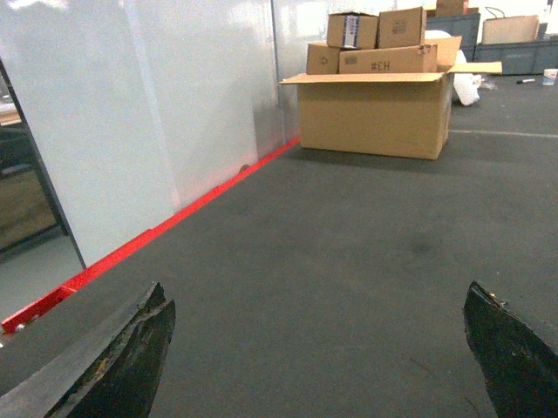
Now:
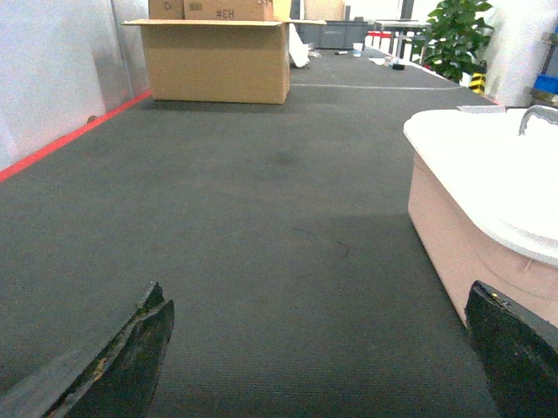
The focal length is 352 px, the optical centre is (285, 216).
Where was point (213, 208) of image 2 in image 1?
[325, 305]
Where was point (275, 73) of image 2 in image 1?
[430, 126]
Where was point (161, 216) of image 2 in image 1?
[273, 305]
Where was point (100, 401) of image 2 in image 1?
on the gripper
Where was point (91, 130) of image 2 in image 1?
[239, 182]
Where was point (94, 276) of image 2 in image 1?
[196, 371]
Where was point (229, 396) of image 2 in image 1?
out of view
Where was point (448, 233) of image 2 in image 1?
out of view
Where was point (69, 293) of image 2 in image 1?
[171, 385]
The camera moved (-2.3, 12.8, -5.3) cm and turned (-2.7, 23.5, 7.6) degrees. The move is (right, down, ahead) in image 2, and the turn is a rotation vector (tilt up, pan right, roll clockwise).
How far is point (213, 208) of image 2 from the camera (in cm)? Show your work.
Same point in image 1: (325, 305)
Lens distortion: small
Without the rotation = (325, 305) rotated by (2.7, -23.5, -7.6) degrees = (189, 294)
Parallax in y = 294 − 208 = 86 px
Pixels from centre = 294 − 216 = 78 px
Depth = (focal length × move down − pixels from centre × move ahead) / parallax = (352 × 12.8 − 78 × (-5.3)) / 86 = (4505.6 − (-413.4)) / 86 = 4919 / 86 = 57.2 cm
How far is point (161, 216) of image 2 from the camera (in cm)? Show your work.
Same point in image 1: (273, 305)
Lens distortion: small
Without the rotation = (273, 305) rotated by (2.7, -23.5, -7.6) degrees = (132, 306)
Parallax in y = 306 − 216 = 90 px
Pixels from centre = 306 − 216 = 90 px
Depth = (focal length × move down − pixels from centre × move ahead) / parallax = (352 × 12.8 − 90 × (-5.3)) / 90 = (4505.6 − (-477)) / 90 = 4982.6 / 90 = 55.4 cm
